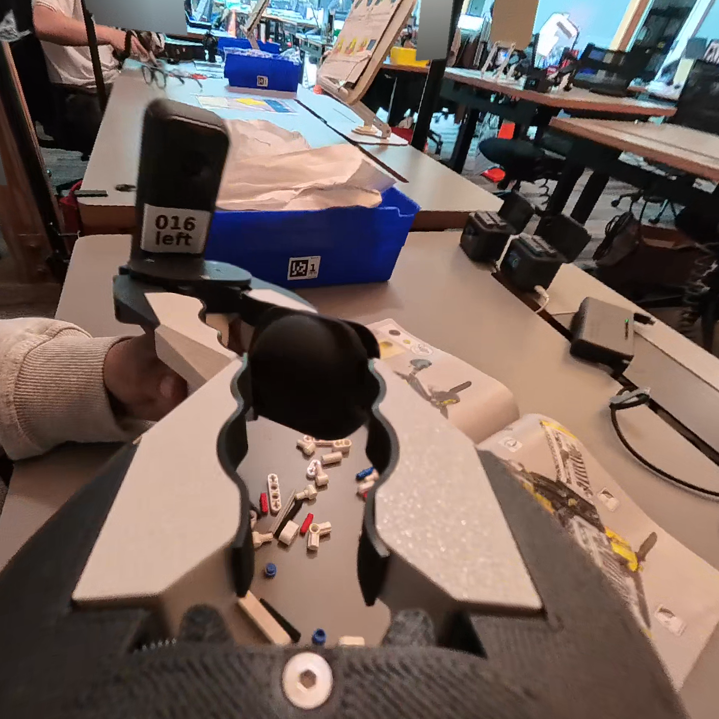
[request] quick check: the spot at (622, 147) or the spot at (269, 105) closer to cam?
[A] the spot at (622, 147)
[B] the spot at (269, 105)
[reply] [B]
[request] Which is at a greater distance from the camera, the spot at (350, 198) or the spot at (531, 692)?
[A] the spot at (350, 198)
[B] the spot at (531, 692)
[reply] [A]
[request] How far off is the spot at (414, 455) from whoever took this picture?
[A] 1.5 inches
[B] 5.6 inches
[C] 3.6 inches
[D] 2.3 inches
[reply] [C]
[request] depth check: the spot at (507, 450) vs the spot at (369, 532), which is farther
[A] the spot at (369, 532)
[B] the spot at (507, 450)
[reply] [B]
